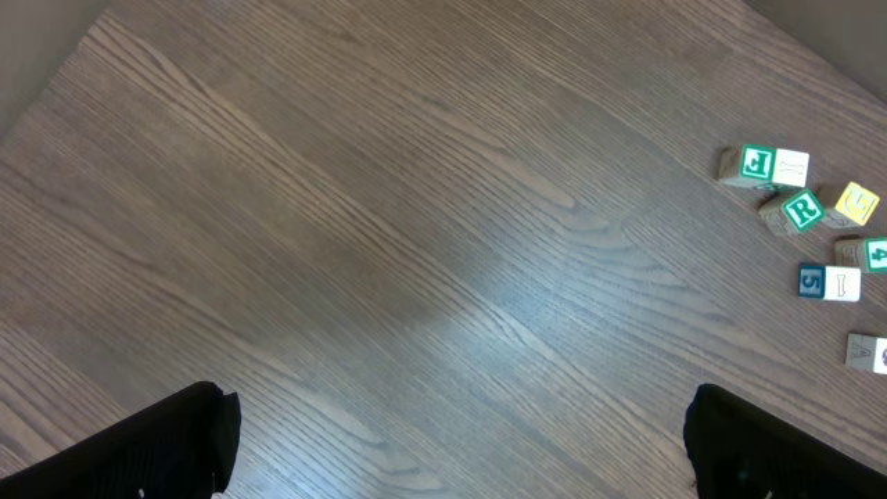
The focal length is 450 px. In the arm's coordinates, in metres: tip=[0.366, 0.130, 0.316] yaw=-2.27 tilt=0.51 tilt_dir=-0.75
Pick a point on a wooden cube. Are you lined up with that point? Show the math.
Wooden cube: pixel (758, 167)
Spot straight below the gripper: (433, 306)
Gap right in the picture ≈ 0.286 m
Gap up in the picture ≈ 0.126 m
Picture right, in the arm's axes = (cos(yaw), sin(yaw)) = (cos(-2.27), sin(-2.27)) = (-0.644, -0.765)
Picture up, in the arm's axes = (-sin(yaw), cos(yaw)) = (0.765, -0.644)
Move = gap right × picture right + gap up × picture up = 0.286 × (-0.644, -0.765) + 0.126 × (0.765, -0.644) = (-0.088, -0.300) m
Target = tip + move = (0.366, 0.130) + (-0.088, -0.300) = (0.278, -0.170) m
Distance to move = √((-0.088)² + (-0.300)²) = 0.313 m
Lined up (within 0.02 m)? 0.313 ≥ 0.02, so no
